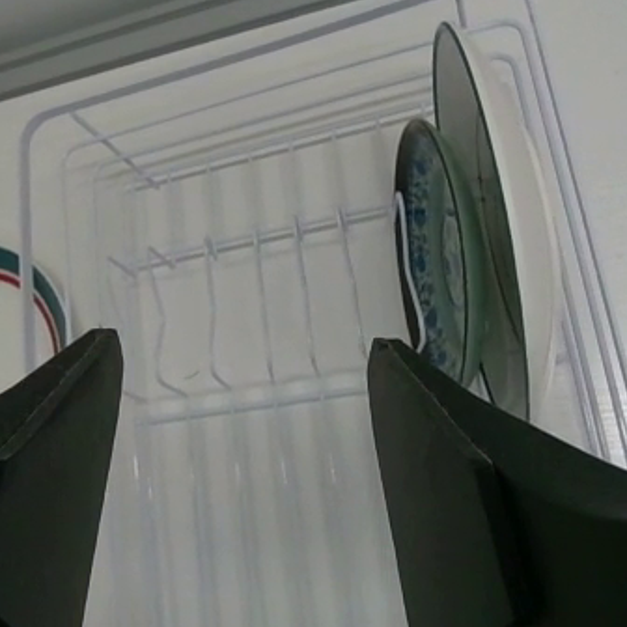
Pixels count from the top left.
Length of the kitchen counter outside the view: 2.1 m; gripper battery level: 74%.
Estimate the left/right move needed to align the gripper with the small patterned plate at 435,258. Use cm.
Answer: 9.8 to the right
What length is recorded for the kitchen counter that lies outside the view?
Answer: The recorded length of the kitchen counter is 2.1 m.
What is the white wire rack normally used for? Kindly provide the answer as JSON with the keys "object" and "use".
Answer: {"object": "white wire rack", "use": "holding dishes upright while they dry or are stored"}
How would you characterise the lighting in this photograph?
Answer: The lighting is rather dim and subdued.
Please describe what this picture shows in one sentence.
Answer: The picture shows a white wire dish rack on a pale surface with plates standing at its right side, part of another striped plate at the left edge, and two dark gripper fingers in the foreground.
